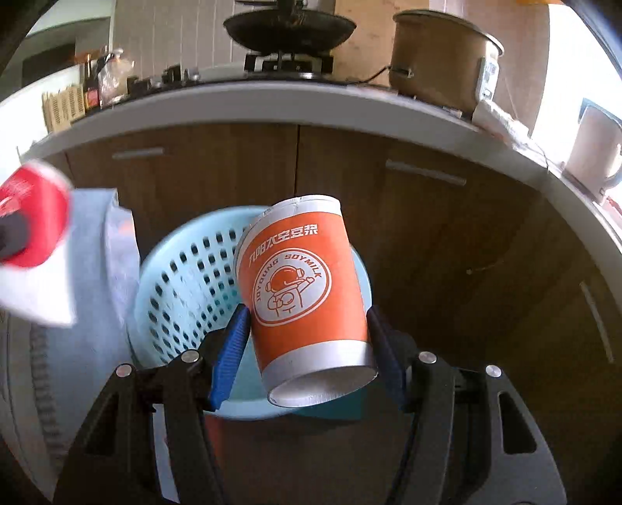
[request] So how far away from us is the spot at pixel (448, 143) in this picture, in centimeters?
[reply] It's about 27.0 centimeters away.
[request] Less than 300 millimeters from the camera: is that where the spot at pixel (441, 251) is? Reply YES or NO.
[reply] NO
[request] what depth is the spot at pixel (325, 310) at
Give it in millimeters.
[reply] The depth is 97 millimeters.
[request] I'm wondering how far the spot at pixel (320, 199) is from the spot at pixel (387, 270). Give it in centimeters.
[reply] approx 36.4 centimeters
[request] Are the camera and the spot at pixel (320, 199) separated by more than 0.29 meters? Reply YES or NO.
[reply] NO
